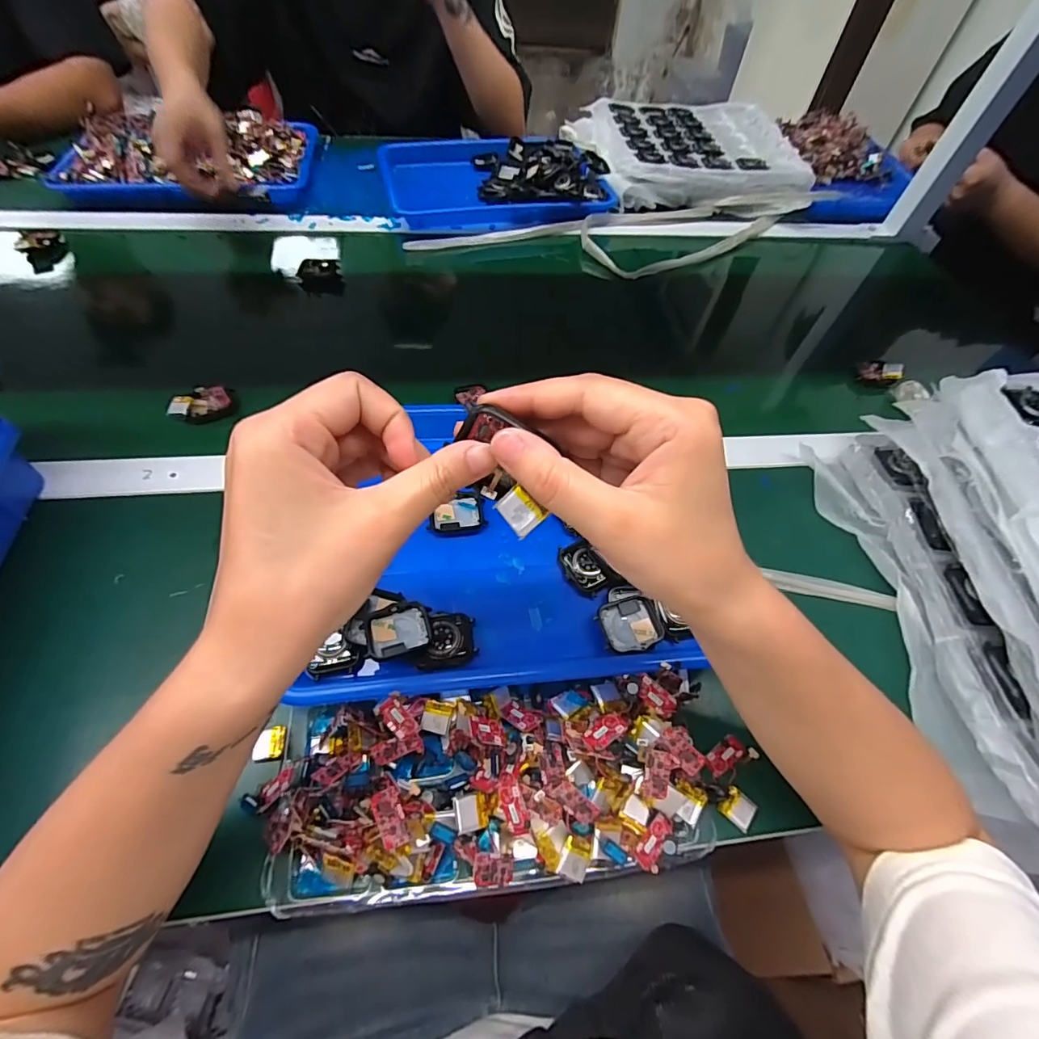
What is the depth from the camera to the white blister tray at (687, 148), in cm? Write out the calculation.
Edges: (560, 137), (792, 145)
Actual size parallel to the image plane ≈ 37.5 cm
Apparent size = sqrt((792 - 560)^2 + (145 - 137)^2) = 232 px
Focal length ≈ 480 px
Depth = focal length * actual size / apparent size = 480 * 37.5 / 232 = 77.6 cm
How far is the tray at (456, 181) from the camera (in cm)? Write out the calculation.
Edges: (386, 193), (612, 187)
Actual size parallel to the image plane ≈ 34.3 cm
Apparent size = sqrt((612 - 386)^2 + (193 - 187)^2) = 226 px
Depth = focal length * actual size / apparent size = 480 * 34.3 / 226 = 72.8 cm
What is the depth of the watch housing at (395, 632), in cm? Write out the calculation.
Edges: (367, 641), (429, 623)
Actual size parallel to the image plane ≈ 4.4 cm
Apparent size = sqrt((429 - 367)^2 + (641 - 623)^2) = 65 px
Depth = focal length * actual size / apparent size = 480 * 4.4 / 65 = 32.5 cm
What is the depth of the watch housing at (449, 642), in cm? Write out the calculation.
Edges: (416, 656), (474, 655)
Actual size parallel to the image plane ≈ 4.0 cm
Apparent size = sqrt((474 - 416)^2 + (656 - 655)^2) = 58 px
Depth = focal length * actual size / apparent size = 480 * 4.0 / 58 = 33.1 cm
